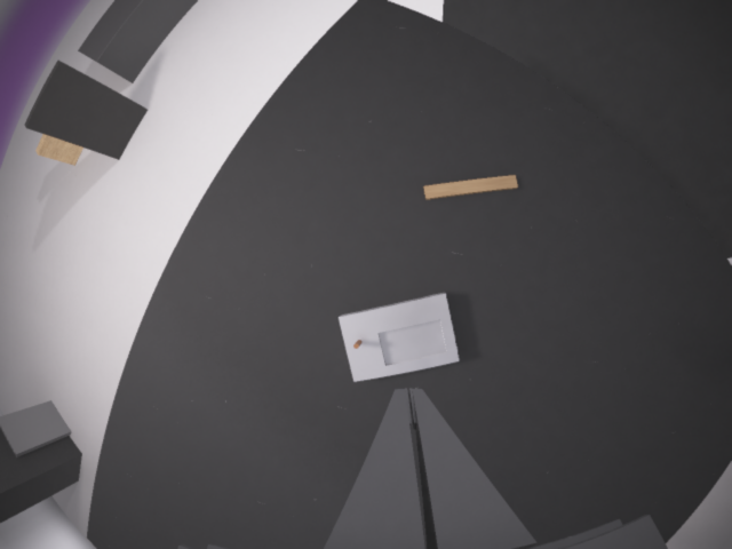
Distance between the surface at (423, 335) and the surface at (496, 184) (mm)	201
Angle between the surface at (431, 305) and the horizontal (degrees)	0
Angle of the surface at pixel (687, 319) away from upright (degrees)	90
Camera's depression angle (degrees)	81
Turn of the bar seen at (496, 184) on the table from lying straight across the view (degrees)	8
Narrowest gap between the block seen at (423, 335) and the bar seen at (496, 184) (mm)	113
